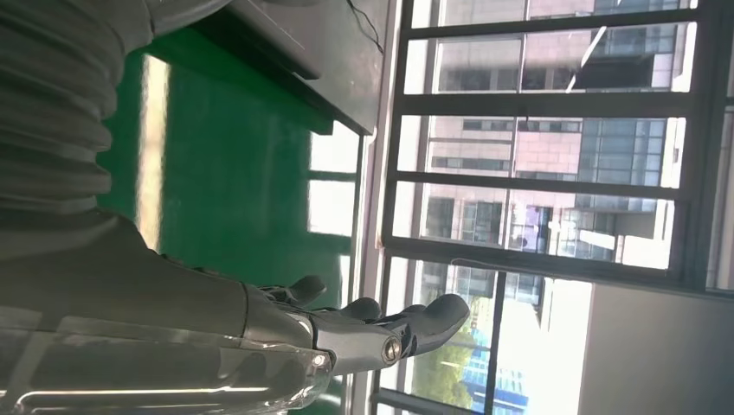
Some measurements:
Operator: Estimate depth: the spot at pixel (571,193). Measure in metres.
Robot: It's roughly 2.462m from the lens.
